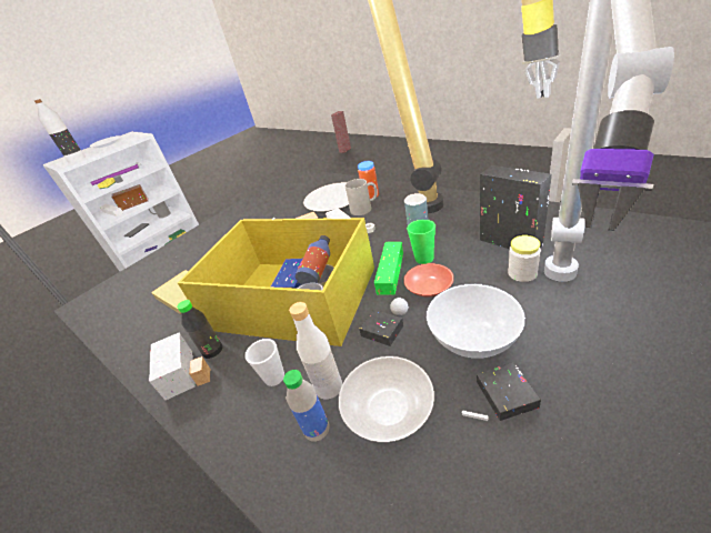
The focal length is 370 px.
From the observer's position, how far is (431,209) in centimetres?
126.3

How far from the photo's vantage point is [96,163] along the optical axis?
7.447 feet

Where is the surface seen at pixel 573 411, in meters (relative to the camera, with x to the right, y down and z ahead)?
(0.381, 0.253, 0.646)

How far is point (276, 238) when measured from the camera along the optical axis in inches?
44.39

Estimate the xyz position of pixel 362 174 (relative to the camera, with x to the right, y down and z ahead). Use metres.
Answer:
(0.027, -0.343, 1.386)

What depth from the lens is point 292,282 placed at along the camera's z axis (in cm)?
97.6

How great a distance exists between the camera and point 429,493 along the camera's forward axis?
23.15 inches

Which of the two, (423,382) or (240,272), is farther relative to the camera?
(240,272)

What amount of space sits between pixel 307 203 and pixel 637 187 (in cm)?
117.4

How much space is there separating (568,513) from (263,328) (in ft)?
2.264

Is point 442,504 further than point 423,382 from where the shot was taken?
No

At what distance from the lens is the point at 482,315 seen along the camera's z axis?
2.768 ft

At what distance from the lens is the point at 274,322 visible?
0.892 meters

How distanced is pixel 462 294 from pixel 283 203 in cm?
96.7

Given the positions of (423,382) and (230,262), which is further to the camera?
(230,262)

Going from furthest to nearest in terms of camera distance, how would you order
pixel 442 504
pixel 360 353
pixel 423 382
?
1. pixel 360 353
2. pixel 423 382
3. pixel 442 504

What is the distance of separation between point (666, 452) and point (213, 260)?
102.4 cm

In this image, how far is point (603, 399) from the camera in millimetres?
653

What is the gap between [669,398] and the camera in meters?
0.633

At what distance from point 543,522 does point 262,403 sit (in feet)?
1.761

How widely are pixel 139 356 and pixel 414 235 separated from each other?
0.799m

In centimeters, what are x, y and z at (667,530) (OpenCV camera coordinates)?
(41.8, 35.4, 49.7)

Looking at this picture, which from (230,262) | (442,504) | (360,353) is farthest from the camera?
(230,262)
